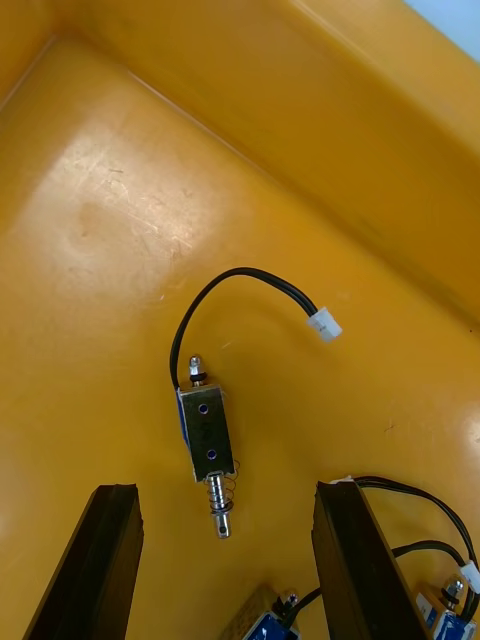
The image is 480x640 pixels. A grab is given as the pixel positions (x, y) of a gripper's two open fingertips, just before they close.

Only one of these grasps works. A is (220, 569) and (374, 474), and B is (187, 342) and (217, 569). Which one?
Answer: B

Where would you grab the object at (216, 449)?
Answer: [[152, 463], [260, 450]]

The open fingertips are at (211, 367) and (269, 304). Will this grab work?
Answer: No

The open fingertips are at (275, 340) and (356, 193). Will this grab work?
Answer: No

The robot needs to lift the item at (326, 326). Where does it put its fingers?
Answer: [[245, 325], [306, 268]]

